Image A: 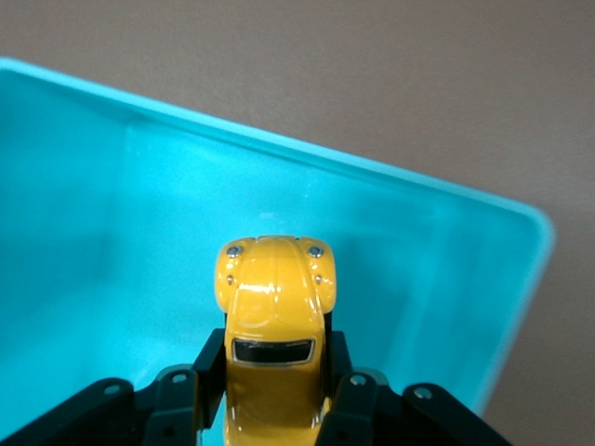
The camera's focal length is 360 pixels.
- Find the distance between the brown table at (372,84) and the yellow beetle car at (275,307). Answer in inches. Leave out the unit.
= 6.4
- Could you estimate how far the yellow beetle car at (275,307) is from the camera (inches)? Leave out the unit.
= 5.3
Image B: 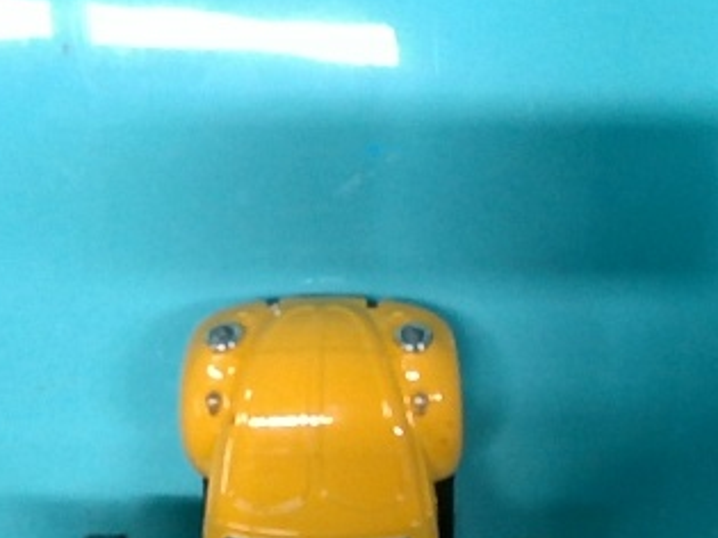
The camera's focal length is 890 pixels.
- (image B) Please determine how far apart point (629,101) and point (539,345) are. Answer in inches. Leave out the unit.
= 1.9
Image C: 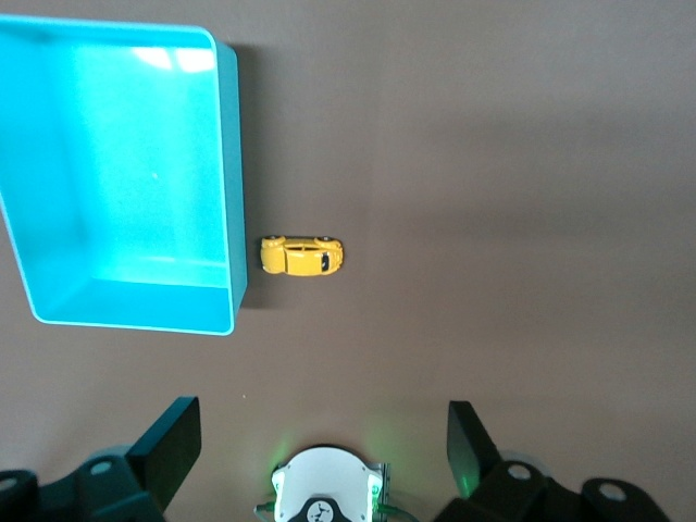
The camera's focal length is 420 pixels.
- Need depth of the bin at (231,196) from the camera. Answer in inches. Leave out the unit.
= 17.4
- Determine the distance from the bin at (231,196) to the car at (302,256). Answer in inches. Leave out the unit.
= 4.8
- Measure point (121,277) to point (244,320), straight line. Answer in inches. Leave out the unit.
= 7.0
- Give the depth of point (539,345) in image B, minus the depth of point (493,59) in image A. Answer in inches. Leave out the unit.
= -2.3
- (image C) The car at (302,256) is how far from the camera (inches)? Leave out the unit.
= 20.6
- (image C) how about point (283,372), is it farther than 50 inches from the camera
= Nope.
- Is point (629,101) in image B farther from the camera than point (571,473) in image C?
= Nope.
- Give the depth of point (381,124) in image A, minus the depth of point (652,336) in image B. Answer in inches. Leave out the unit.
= 2.7
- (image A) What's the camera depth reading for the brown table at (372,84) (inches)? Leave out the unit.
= 9.0
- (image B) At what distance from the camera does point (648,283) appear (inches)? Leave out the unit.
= 6.4
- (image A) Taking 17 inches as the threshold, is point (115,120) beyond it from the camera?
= Nope.
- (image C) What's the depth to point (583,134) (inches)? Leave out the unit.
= 19.1
